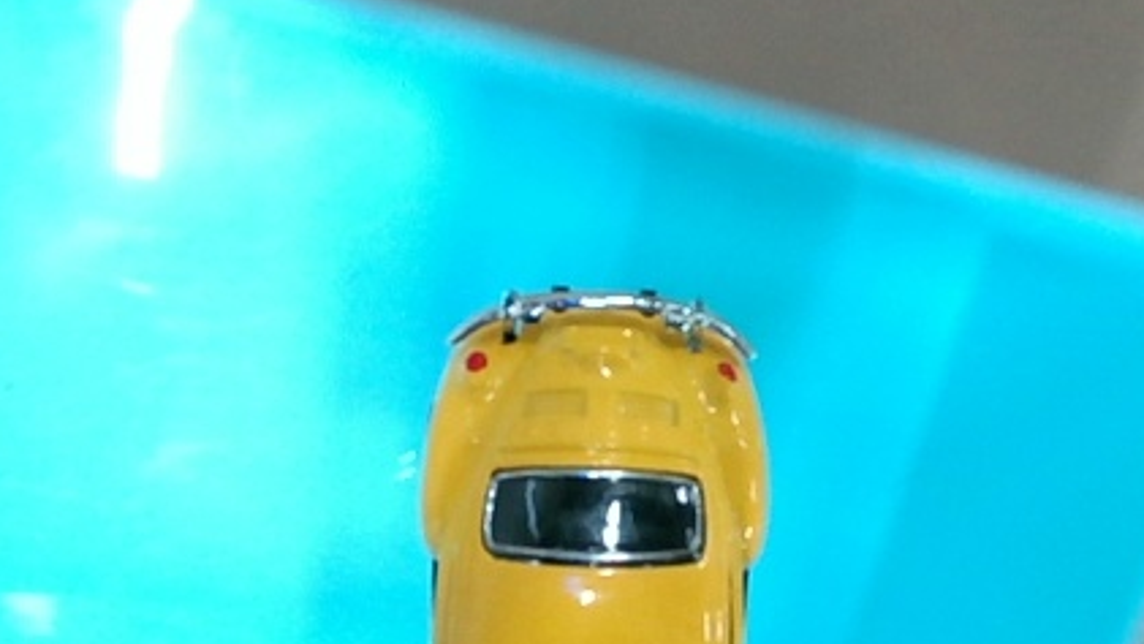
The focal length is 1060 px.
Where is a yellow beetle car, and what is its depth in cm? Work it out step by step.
Location: (593, 498)
Endpoints: (434, 627), (741, 634)
Size in pixels = √((741 - 434)² + (634 - 627)²) = 307 px
True size ≈ 3.9 cm
Depth = focal length × true size / size in pixels = 1060 × 3.9 / 307 = 13.5 cm
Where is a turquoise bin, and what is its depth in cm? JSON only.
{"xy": [145, 213], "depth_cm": 25.1}
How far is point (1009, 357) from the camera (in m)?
0.30
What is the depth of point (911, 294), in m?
0.31
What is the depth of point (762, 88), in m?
0.28
